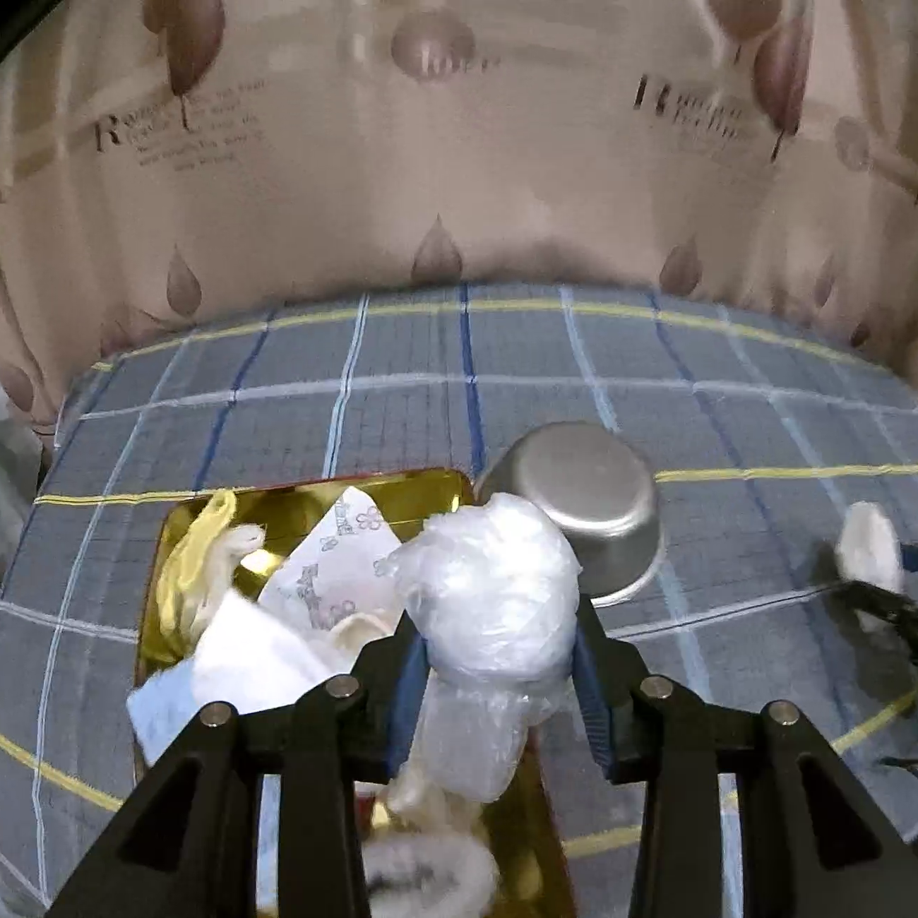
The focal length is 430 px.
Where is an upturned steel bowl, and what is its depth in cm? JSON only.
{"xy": [589, 508], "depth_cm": 22.4}
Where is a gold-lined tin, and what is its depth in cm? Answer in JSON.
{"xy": [408, 496], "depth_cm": 21.9}
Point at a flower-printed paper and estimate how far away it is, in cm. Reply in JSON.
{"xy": [342, 558], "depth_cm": 17.7}
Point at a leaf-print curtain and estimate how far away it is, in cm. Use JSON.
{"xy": [507, 177], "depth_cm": 32.5}
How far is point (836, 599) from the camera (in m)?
0.235
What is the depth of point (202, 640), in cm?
12.8
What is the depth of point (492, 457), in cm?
29.4
